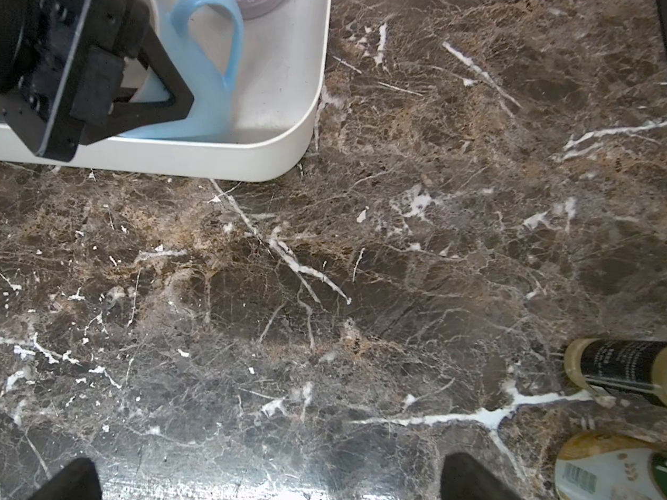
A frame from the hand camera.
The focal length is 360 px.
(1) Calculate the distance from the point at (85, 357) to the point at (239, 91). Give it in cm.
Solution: About 25.4 cm, straight-line.
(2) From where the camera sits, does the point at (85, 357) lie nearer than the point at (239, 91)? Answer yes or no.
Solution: yes
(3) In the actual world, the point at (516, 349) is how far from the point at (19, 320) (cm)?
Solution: That's roughly 40.5 cm.
